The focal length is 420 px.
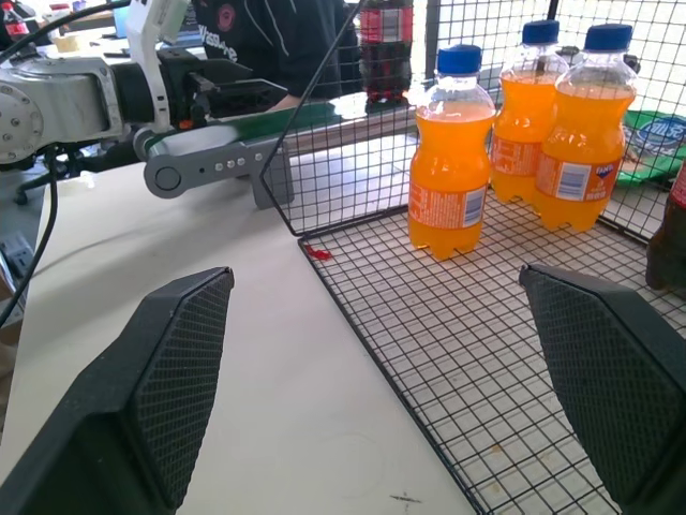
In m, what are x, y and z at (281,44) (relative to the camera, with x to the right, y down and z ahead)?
(-0.123, -0.444, 0.889)

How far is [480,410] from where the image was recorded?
9.55 inches

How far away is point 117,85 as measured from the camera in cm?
34.2

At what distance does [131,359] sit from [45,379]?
0.944ft

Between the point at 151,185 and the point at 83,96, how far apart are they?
0.087m

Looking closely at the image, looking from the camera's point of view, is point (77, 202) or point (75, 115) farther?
point (77, 202)

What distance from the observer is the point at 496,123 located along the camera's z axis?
40.4 cm

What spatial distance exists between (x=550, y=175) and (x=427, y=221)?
118 mm

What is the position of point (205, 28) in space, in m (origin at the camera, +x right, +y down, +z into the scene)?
(-0.294, -0.496, 0.918)

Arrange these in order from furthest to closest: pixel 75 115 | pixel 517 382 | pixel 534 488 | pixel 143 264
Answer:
pixel 143 264 > pixel 75 115 > pixel 517 382 > pixel 534 488

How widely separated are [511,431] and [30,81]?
39.1 cm

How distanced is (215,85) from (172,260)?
0.544 ft

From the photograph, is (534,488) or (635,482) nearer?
(635,482)

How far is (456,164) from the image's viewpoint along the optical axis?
311 mm

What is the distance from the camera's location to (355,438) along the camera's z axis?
23.3 cm

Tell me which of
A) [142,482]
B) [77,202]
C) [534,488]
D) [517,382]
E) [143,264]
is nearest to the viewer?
[142,482]

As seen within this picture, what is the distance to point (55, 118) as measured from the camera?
320 mm

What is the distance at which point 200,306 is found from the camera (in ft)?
0.265

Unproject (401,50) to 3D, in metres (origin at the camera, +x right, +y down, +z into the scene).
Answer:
(0.073, -0.244, 0.503)

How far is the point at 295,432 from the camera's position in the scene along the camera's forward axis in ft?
0.782

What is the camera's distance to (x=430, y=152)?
1.034 feet

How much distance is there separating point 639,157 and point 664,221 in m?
0.228
